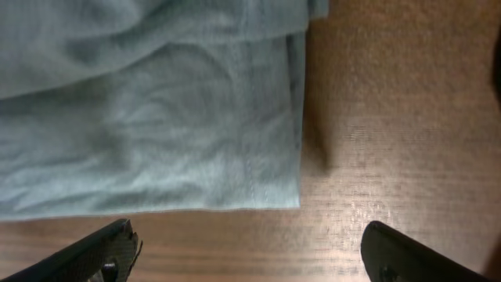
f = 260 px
Question: Where is the grey garment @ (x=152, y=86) left-right relative to the gripper fingers, and how far?
Answer: Left: 41 mm

Question: In image space from the wrist cam, does the gripper go up or down toward the grey garment?
Answer: Up

Question: How far ahead of the fingertips is the grey garment, measured along the gripper's pointing direction?
Answer: 35 mm

